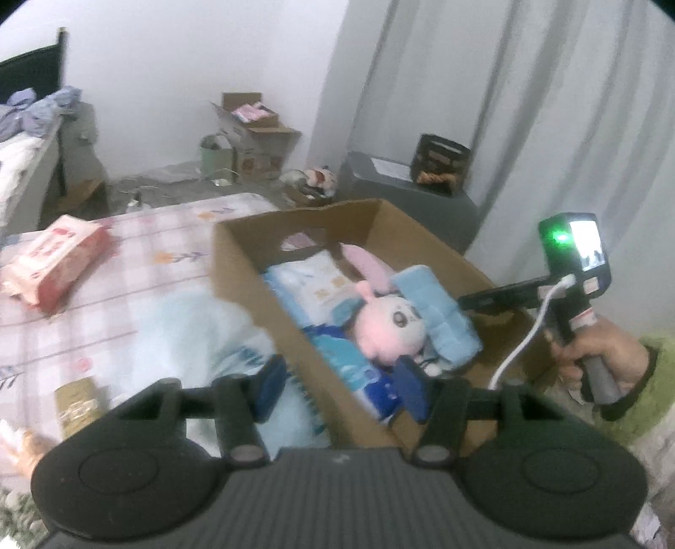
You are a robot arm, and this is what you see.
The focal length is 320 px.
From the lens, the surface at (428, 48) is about 1178 millimetres away.
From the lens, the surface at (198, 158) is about 1701 millimetres away.
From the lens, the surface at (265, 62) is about 1549 millimetres away.
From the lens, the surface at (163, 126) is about 1438 millimetres away.
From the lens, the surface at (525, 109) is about 975 millimetres away.
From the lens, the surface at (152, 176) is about 1539 millimetres away.
